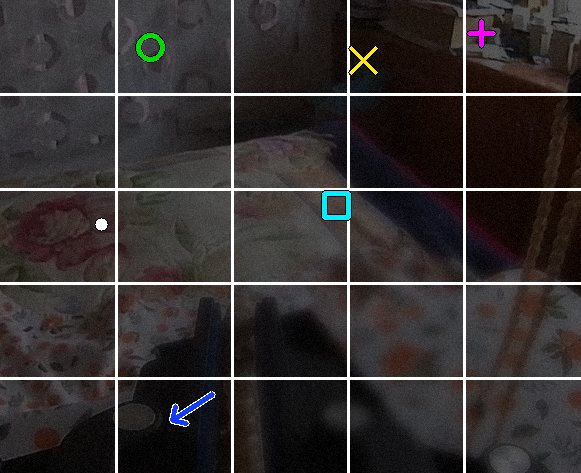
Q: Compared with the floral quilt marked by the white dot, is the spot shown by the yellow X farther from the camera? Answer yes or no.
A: yes
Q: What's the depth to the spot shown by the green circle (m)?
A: 1.96 metres
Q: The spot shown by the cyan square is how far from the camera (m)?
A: 1.26 metres
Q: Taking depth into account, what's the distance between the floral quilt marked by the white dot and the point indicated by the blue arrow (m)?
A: 1.12 metres
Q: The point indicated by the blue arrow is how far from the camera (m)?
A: 0.09 metres
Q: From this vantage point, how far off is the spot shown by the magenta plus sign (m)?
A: 1.74 metres
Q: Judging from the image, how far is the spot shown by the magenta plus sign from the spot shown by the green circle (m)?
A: 1.29 metres
